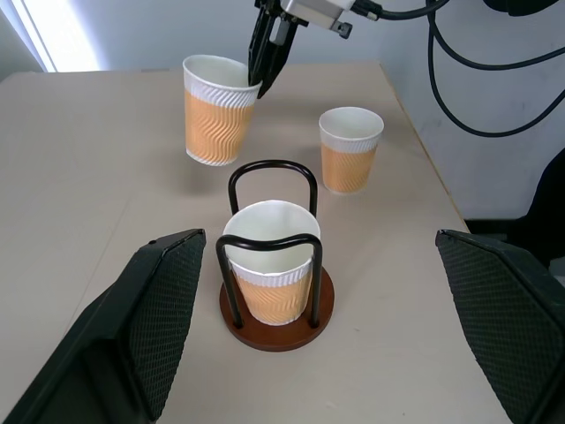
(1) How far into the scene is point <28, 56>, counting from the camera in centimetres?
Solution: about 78.7 cm
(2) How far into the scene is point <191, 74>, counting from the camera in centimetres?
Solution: about 29.7 cm
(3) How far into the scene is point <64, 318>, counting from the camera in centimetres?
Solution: about 31.1 cm
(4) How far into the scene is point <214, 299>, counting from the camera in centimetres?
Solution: about 32.0 cm
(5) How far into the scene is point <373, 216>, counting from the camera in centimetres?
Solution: about 38.8 cm
